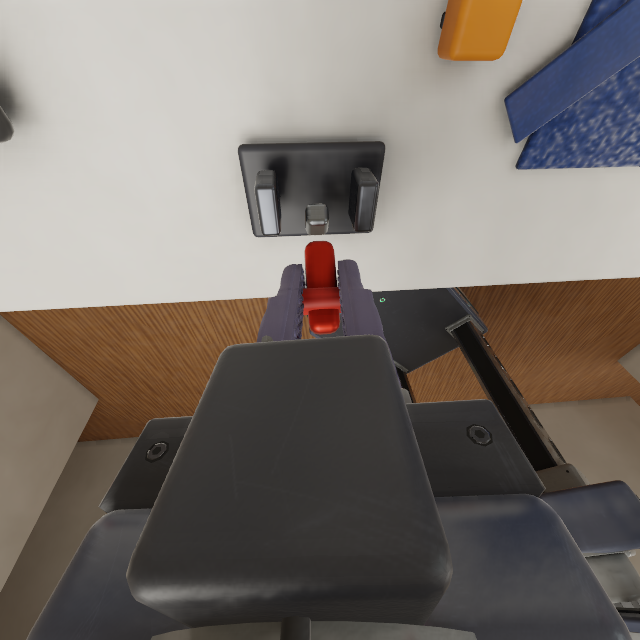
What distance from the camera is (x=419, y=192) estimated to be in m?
0.201

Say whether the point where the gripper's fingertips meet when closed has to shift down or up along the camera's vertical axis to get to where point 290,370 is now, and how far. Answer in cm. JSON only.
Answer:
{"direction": "down", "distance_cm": 3.5}

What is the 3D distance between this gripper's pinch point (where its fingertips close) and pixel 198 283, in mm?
130

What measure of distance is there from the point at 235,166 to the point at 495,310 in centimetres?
156.4

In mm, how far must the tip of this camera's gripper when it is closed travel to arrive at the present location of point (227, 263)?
101

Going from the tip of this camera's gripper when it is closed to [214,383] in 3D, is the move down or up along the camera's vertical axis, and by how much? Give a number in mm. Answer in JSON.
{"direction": "down", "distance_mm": 37}

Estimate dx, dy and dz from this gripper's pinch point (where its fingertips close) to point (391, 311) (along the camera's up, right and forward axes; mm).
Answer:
(3, 253, 814)

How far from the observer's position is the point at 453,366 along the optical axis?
69.69 inches

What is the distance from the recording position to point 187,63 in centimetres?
14.2

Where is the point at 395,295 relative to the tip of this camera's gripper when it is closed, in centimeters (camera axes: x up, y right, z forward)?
(5.5, 25.2, 76.1)

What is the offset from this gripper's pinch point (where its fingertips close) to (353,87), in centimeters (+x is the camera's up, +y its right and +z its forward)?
(10.3, 1.8, -1.1)

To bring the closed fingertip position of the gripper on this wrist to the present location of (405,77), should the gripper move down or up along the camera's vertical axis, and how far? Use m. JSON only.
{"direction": "up", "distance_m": 0.107}

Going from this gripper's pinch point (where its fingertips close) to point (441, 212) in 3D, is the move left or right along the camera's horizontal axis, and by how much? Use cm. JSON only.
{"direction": "right", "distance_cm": 9.3}

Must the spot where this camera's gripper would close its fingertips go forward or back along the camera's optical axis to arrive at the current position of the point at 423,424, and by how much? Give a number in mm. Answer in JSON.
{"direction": "back", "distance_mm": 108}

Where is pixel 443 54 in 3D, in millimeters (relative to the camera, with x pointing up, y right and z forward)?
(134, 62, 140)

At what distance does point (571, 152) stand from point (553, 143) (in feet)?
0.056

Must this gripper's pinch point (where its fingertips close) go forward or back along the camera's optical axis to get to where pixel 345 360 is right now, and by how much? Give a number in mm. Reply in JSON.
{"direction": "back", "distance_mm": 121}

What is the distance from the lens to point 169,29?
13.3 centimetres

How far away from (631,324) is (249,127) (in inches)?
92.59

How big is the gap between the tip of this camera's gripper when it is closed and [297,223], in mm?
54
